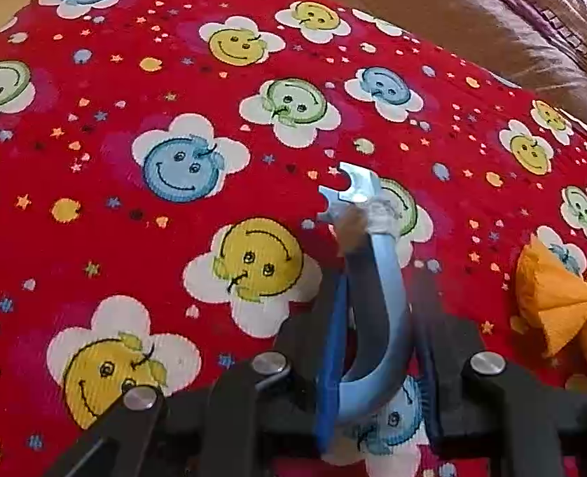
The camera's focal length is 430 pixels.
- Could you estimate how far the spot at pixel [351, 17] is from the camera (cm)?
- 22.0 centimeters from the camera.
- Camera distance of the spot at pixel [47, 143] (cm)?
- Its depth is about 12.7 centimeters.
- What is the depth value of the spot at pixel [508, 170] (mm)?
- Around 190 millimeters.
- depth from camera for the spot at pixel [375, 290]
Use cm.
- 10.6 centimeters from the camera.
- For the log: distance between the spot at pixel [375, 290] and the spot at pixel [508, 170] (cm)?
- ~12.8 centimeters
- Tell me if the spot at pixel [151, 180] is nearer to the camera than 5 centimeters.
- No
